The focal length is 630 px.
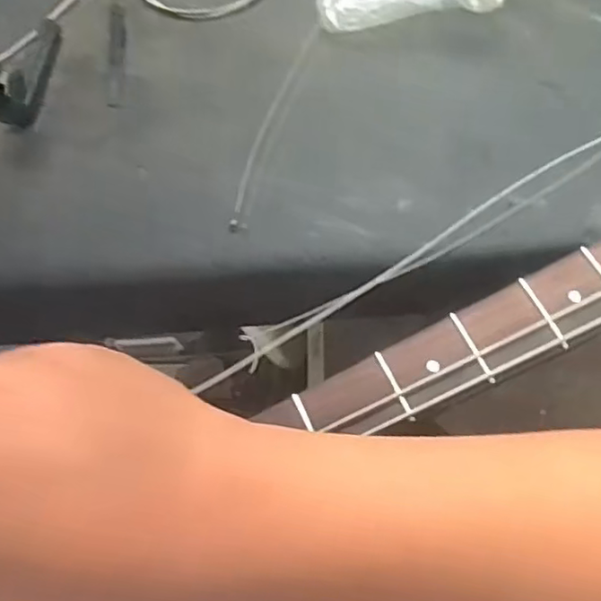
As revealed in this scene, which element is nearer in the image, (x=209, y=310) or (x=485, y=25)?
(x=209, y=310)

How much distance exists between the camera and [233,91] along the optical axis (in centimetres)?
47.0

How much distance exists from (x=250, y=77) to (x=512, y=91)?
0.182 m

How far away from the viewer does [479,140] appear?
40.9 cm

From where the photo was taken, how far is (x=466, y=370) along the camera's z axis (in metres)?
0.294

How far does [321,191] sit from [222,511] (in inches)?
10.00

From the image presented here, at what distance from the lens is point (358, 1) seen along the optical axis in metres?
0.484

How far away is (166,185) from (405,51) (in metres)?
0.193

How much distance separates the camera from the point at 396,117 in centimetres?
43.4

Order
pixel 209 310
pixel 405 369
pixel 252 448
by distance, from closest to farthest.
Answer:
pixel 252 448 < pixel 405 369 < pixel 209 310

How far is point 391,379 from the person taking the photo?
30.1cm

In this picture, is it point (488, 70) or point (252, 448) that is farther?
point (488, 70)

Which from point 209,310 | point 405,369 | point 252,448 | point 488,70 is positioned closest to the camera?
point 252,448

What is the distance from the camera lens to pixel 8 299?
443 millimetres

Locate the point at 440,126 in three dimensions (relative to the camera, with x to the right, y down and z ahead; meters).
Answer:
(0.098, -0.113, 0.421)

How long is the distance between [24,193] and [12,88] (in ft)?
0.203

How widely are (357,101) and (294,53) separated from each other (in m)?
0.066

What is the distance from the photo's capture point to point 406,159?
16.41 inches

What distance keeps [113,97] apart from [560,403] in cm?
87.1

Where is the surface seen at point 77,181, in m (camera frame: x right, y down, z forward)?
(-0.132, -0.071, 0.451)

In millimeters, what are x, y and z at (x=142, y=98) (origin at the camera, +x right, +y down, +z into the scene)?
(-99, -134, 486)

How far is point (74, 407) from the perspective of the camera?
0.678ft
